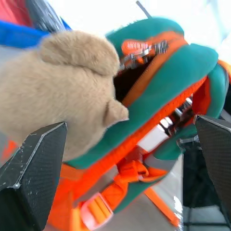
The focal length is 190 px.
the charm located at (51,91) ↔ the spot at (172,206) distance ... 414 mm.
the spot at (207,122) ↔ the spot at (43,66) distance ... 93 mm.
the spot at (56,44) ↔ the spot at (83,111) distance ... 41 mm.
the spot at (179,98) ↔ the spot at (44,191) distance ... 123 mm.
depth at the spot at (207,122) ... 94 mm.
